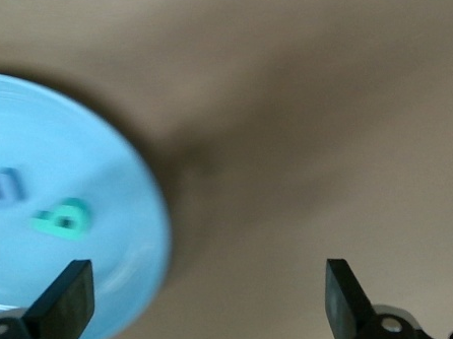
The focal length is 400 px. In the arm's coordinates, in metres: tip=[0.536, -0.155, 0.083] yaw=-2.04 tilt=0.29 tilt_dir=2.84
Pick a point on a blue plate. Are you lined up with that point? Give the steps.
Blue plate: pixel (25, 185)
Going straight down, the gripper lands at: (211, 165)
Error right in the picture ≈ -0.114 m
Error up in the picture ≈ -0.004 m
Picture right, in the arm's axes = (cos(yaw), sin(yaw)) = (cos(-2.04), sin(-2.04)) = (-0.452, -0.892)
Picture up, in the arm's axes = (-sin(yaw), cos(yaw)) = (0.892, -0.452)
Move = error right × picture right + error up × picture up = -0.114 × (-0.452, -0.892) + (-0.004) × (0.892, -0.452) = (0.048, 0.103) m
Target = tip + move = (0.536, -0.155) + (0.048, 0.103) = (0.584, -0.052) m
Length of the move = √(0.048² + 0.103²) = 0.114 m
Lined up (within 0.02 m)? 0.114 ≥ 0.02, so no
